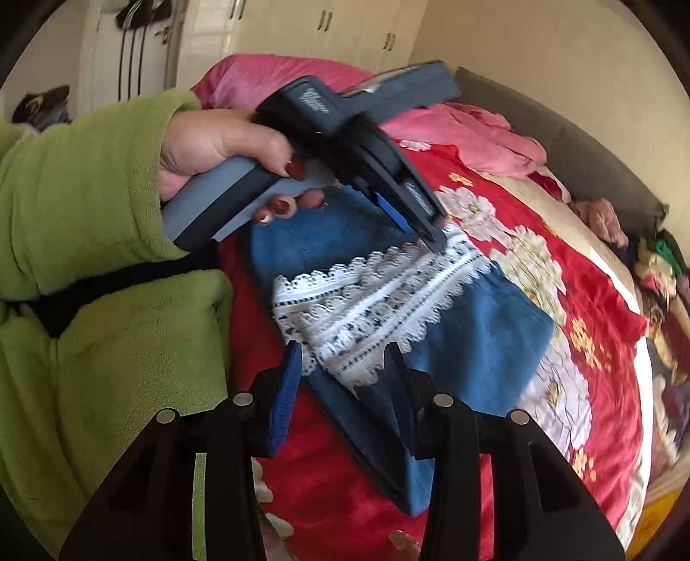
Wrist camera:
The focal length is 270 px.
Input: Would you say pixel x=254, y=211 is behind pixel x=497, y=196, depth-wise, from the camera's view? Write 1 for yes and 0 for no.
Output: 0
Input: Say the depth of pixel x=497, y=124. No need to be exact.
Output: approx. 107 cm
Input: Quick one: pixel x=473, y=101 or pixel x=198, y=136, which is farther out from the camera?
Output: pixel x=473, y=101
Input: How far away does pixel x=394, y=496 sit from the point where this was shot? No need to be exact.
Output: approx. 12 cm
